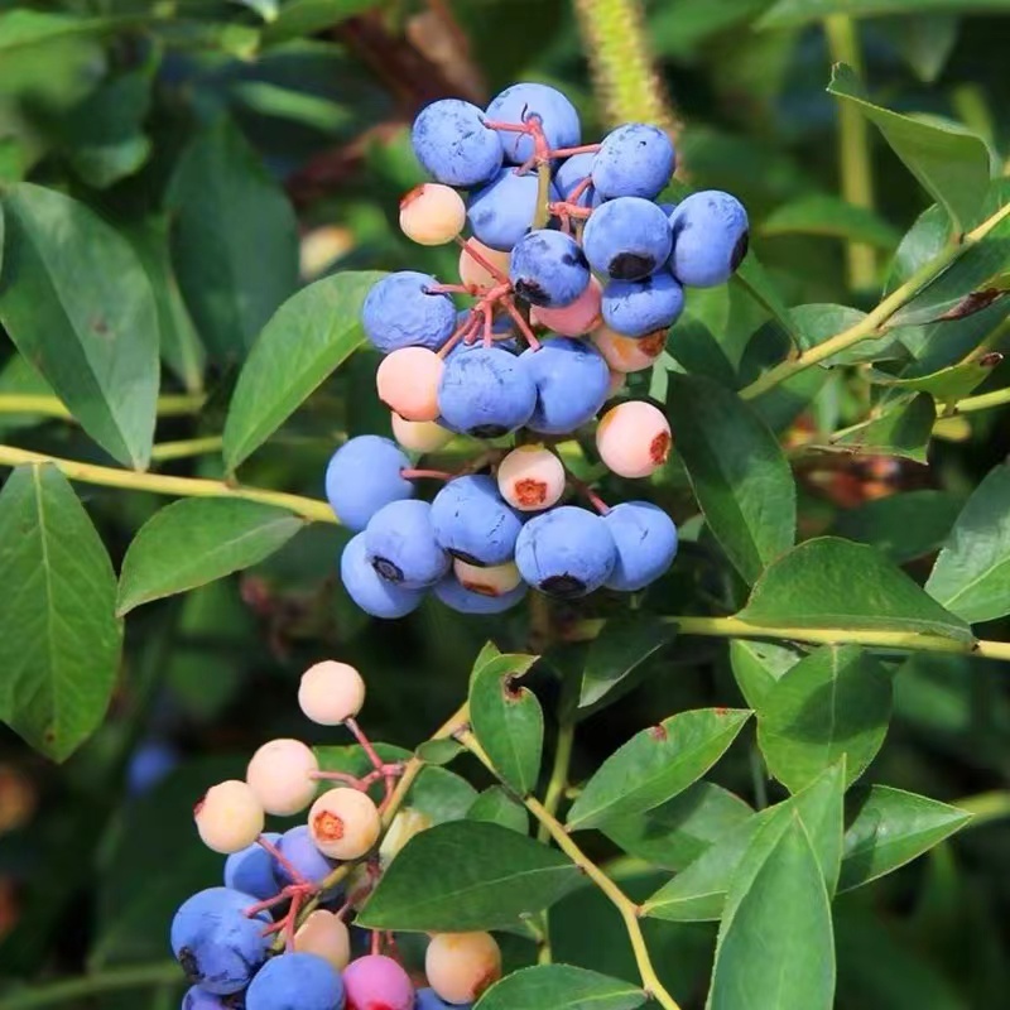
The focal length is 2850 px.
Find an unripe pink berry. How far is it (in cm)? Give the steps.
Location: (283, 777)
Opposite edges: (282, 740), (284, 816)
Span in pixels = √((284 - 282)² + (816 - 740)²) = 76 px
Real span ≈ 1.1 cm
Depth = focal length · real span / span in pixels = 2850 · 1.1 / 76 = 41.3 cm
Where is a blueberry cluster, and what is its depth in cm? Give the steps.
Location: (523, 356)
Opposite edges: (458, 610), (572, 106)
Span in pixels = √((572 - 458)² + (610 - 106)²) = 517 px
Real span ≈ 7.0 cm
Depth = focal length · real span / span in pixels = 2850 · 7.0 / 517 = 38.6 cm
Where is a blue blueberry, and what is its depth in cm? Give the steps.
Location: (219, 939)
Opposite edges: (211, 888), (227, 995)
Span in pixels = √((227 - 211)² + (995 - 888)²) = 108 px
Real span ≈ 1.5 cm
Depth = focal length · real span / span in pixels = 2850 · 1.5 / 108 = 39.6 cm
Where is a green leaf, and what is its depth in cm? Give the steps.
Location: (230, 240)
Opposite edges: (217, 121), (243, 356)
Span in pixels = √((243 - 217)² + (356 - 121)²) = 236 px
Real span ≈ 4.2 cm
Depth = focal length · real span / span in pixels = 2850 · 4.2 / 236 = 50.7 cm
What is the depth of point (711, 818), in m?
0.41
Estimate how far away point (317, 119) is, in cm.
66.0
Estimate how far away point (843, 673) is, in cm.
39.8
